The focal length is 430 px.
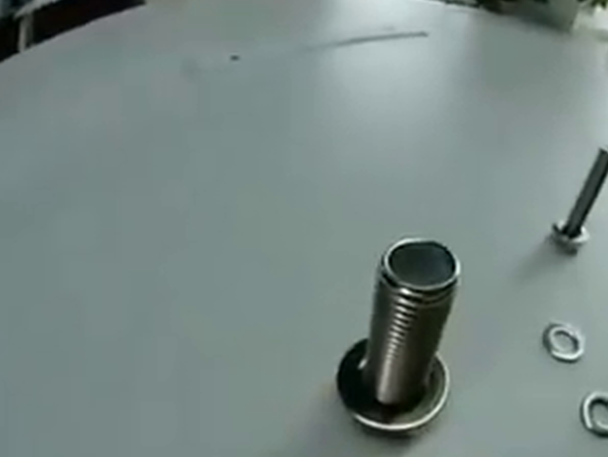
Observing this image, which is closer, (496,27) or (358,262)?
(358,262)

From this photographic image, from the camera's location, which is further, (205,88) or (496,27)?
(496,27)

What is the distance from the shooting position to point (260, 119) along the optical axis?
306 millimetres

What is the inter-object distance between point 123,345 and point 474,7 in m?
0.84

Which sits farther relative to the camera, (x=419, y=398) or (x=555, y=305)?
(x=555, y=305)

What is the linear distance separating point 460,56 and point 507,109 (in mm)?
148

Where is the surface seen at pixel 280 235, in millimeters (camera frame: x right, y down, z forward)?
(-11, 3, 209)

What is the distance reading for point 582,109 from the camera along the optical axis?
358 mm

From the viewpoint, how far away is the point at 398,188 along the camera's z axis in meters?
0.24

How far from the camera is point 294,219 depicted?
0.22 metres

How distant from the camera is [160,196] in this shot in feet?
0.79

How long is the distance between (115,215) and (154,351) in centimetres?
10.2

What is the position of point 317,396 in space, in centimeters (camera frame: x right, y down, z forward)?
(0.3, 5.9, 14.5)

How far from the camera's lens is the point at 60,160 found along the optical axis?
29.4cm

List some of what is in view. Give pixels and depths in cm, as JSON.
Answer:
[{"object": "slim bolt", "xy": [582, 202], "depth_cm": 17.9}, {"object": "thick threaded stud", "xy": [413, 323], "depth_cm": 9.9}, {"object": "white round table", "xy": [94, 274], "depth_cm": 19.9}]

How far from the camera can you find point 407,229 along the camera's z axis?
0.21 meters

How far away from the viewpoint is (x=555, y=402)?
13.3 centimetres

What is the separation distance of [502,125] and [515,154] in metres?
0.05
